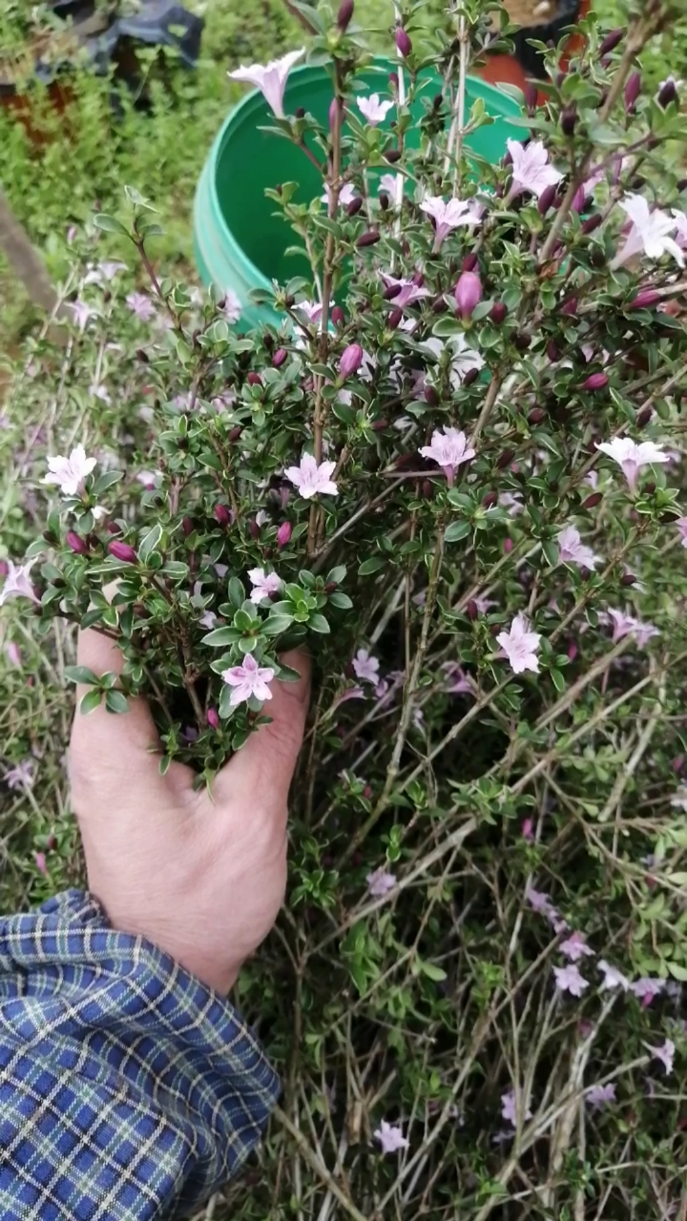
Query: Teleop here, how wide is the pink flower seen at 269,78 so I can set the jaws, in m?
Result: About 0.030 m
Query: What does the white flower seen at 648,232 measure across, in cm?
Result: About 3.0 cm
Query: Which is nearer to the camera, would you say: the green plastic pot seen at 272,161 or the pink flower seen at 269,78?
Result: The pink flower
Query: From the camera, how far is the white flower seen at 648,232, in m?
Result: About 0.409 m
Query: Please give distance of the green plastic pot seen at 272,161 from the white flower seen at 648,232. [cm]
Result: About 63.6 cm
